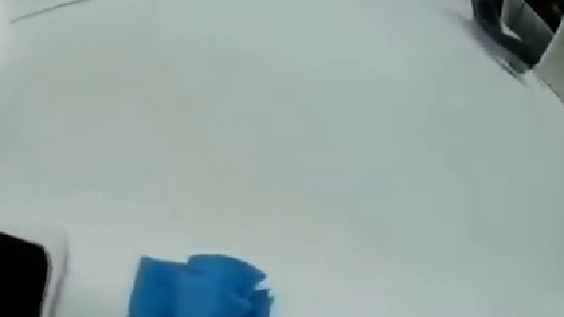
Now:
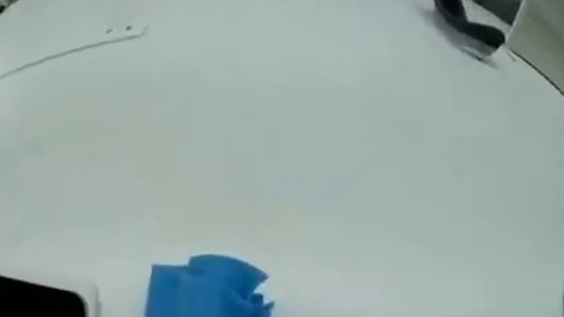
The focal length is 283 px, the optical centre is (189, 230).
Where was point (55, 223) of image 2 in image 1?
[41, 162]
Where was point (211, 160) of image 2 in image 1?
[236, 107]
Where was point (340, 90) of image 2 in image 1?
[381, 64]
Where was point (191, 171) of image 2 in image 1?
[211, 115]
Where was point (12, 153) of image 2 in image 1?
[9, 91]
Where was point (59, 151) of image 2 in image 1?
[60, 87]
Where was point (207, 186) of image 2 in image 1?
[229, 133]
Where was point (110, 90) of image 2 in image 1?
[127, 32]
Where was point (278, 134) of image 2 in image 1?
[315, 92]
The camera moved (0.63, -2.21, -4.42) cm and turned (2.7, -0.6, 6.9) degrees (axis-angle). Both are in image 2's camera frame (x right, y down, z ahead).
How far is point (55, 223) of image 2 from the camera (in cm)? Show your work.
Same point in image 1: (41, 162)
Lens distortion: too large to triangulate
Depth by eye ≈ 23.3 cm
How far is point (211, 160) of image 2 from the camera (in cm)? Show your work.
Same point in image 1: (236, 107)
Lens distortion: too large to triangulate
Depth by eye ≈ 22.6 cm
